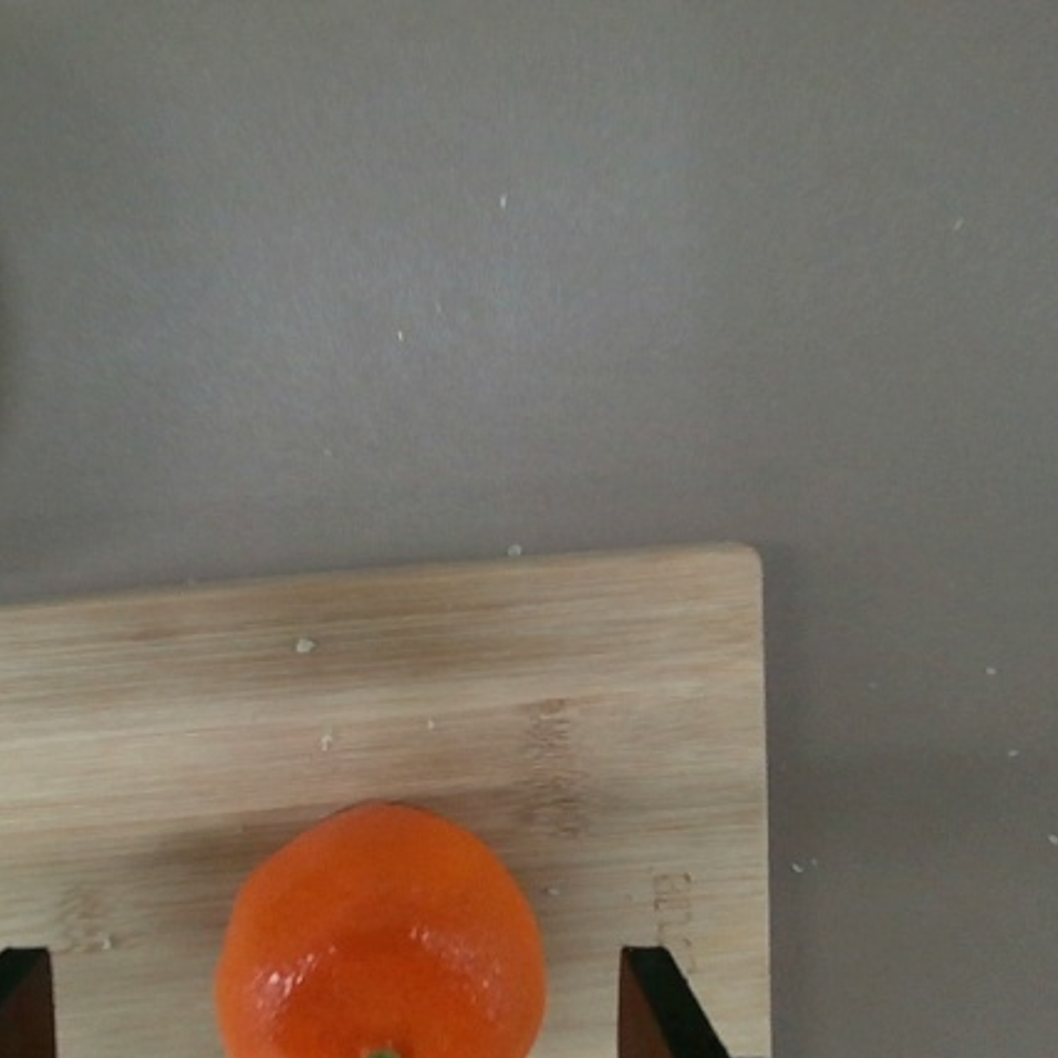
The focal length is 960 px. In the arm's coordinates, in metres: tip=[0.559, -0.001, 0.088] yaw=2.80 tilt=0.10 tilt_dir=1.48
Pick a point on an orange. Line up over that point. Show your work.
Orange: at (382, 960)
Spot straight below the gripper: (346, 861)
Offset right in the image ≈ 0.007 m
Offset up in the image ≈ -0.014 m
Image right, in the arm's axes = (cos(yaw), sin(yaw)) = (cos(2.80), sin(2.80)) = (-0.942, 0.335)
Image up, in the arm's axes = (-sin(yaw), cos(yaw)) = (-0.335, -0.942)
Move = offset right × image right + offset up × image up = 0.007 × (-0.942, 0.335) + (-0.014) × (-0.335, -0.942) = (-0.002, 0.016) m
New position = tip + move = (0.559, -0.001) + (-0.002, 0.016) = (0.557, 0.015) m
Distance to move = √((-0.002)² + 0.016²) = 0.016 m
Lined up to begin with (within 0.02 m)? 0.016 < 0.02, so yes
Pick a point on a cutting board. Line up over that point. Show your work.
Cutting board: at (75, 774)
Spot straight below the gripper: (346, 861)
Offset right in the image ≈ -0.068 m
Offset up in the image ≈ 0.007 m
Image right, in the arm's axes = (cos(yaw), sin(yaw)) = (cos(2.80), sin(2.80)) = (-0.942, 0.335)
Image up, in the arm's axes = (-sin(yaw), cos(yaw)) = (-0.335, -0.942)
Move = offset right × image right + offset up × image up = -0.068 × (-0.942, 0.335) + 0.007 × (-0.335, -0.942) = (0.062, -0.029) m
New position = tip + move = (0.559, -0.001) + (0.062, -0.029) = (0.621, -0.030) m
Distance to move = √(0.062² + (-0.029)²) = 0.068 m
Lined up to begin with (within 0.02 m)? 0.068 ≥ 0.02, so no
